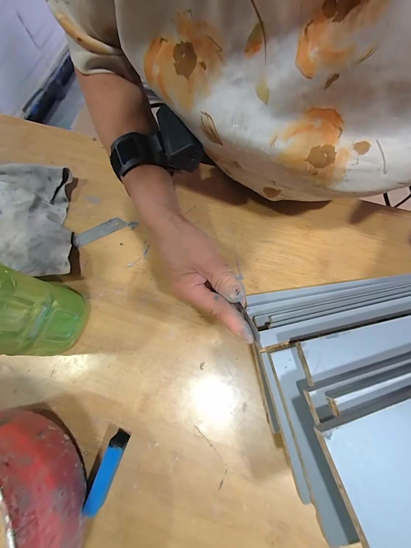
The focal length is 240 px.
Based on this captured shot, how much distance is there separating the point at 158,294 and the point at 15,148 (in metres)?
0.329

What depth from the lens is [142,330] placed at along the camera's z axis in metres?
0.281

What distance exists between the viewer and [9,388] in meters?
0.264

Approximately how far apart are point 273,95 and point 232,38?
47 millimetres

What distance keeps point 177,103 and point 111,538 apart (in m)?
0.393

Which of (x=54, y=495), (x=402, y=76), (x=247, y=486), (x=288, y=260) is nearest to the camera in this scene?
(x=402, y=76)

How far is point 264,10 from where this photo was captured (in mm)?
157

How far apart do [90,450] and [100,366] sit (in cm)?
7.9

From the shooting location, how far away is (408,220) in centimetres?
30.9

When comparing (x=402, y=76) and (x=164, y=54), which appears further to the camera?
(x=164, y=54)

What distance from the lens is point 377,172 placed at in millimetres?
188

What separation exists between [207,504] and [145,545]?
64 millimetres

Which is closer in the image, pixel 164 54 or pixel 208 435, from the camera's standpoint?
pixel 164 54

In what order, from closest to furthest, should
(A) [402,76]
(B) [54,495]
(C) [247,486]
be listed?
(A) [402,76]
(B) [54,495]
(C) [247,486]

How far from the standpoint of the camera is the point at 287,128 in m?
0.194

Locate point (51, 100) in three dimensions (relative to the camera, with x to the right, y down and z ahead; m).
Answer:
(-0.904, -1.021, 1.416)

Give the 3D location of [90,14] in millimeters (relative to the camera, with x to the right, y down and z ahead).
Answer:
(-96, -218, 202)

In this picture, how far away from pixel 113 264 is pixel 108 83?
0.636 feet

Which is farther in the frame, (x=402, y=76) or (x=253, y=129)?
(x=253, y=129)

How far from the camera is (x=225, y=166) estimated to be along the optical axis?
0.897 ft

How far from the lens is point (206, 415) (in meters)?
0.252

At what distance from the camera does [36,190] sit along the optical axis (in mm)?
322

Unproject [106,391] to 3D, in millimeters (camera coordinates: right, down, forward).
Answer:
(-107, 128, 262)
